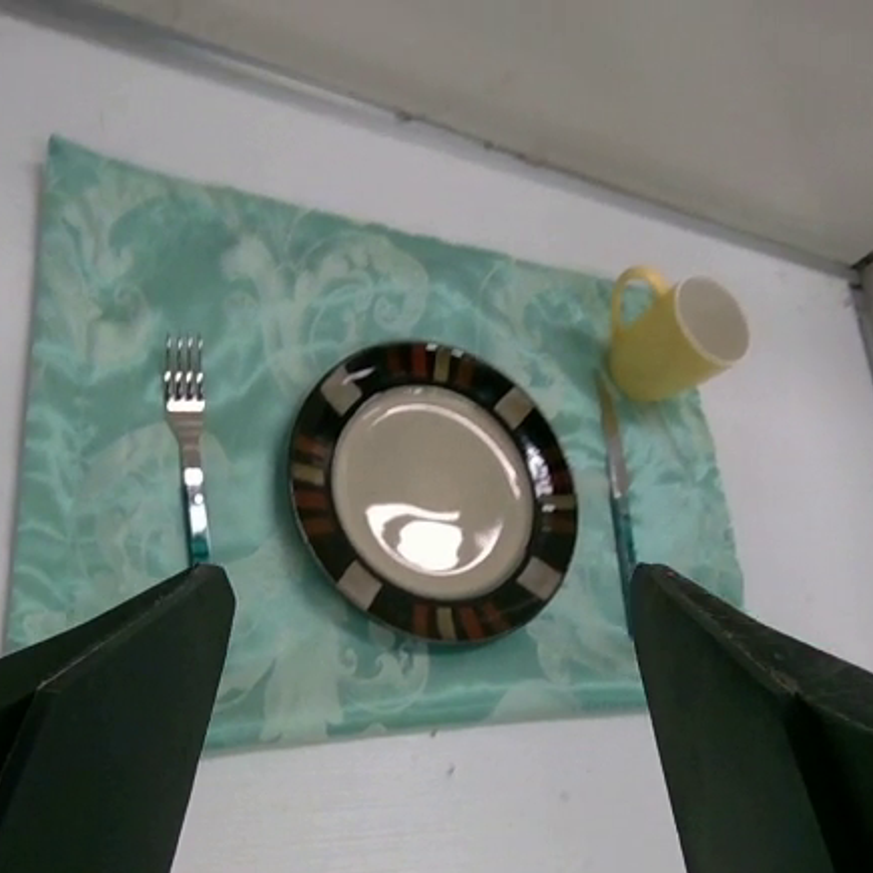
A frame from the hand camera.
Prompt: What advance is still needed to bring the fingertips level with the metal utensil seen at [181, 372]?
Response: 30.2 cm

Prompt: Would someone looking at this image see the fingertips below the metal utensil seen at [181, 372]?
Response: yes

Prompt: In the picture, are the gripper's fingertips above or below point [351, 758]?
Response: above

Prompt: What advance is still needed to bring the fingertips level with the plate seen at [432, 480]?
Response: 28.6 cm

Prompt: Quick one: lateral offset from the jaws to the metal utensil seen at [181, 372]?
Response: left 17.3 cm

